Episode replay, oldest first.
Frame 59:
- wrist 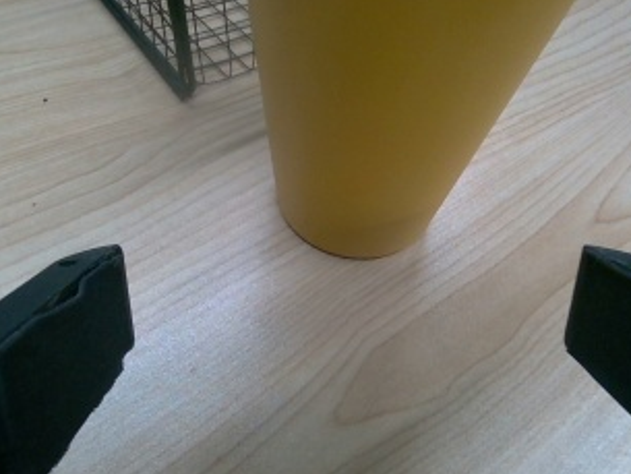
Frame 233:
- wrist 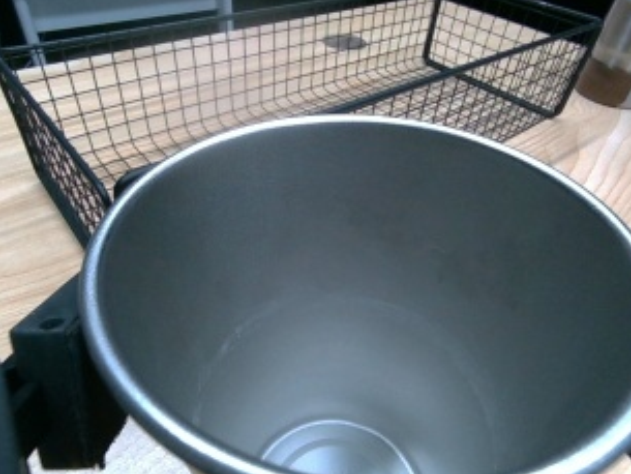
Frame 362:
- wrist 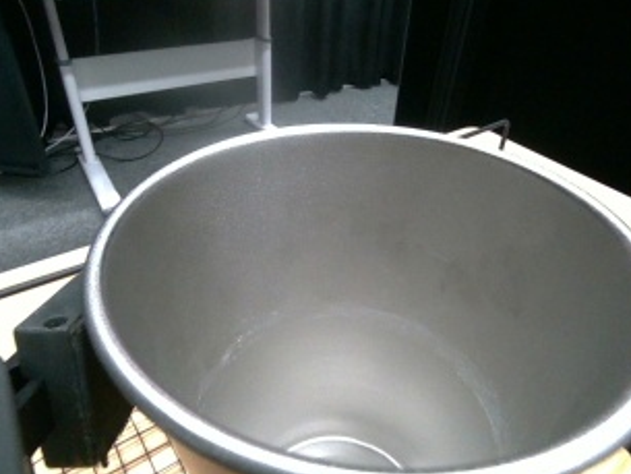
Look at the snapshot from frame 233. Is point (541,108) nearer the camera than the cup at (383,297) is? No
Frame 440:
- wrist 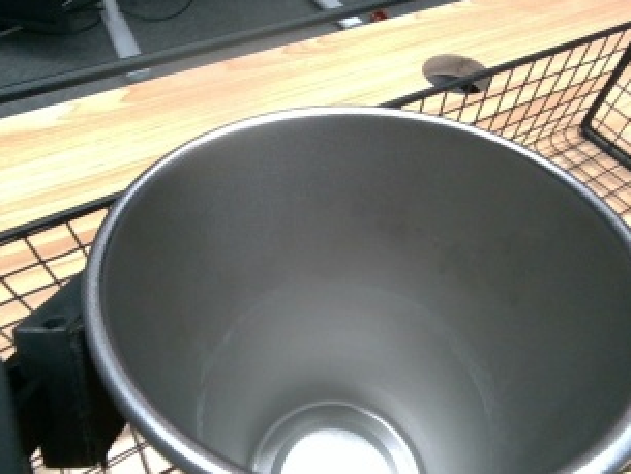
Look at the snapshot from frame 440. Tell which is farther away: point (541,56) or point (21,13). Point (21,13)
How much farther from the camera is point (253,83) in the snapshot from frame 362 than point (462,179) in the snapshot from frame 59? 77.7in
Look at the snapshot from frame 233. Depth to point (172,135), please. 12.3in
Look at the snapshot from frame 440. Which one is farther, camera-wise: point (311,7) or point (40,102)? Point (311,7)
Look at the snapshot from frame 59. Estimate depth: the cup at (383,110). 3.9in
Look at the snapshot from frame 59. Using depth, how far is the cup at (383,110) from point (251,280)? 3.0in
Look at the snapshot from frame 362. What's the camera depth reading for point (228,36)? 75.8in
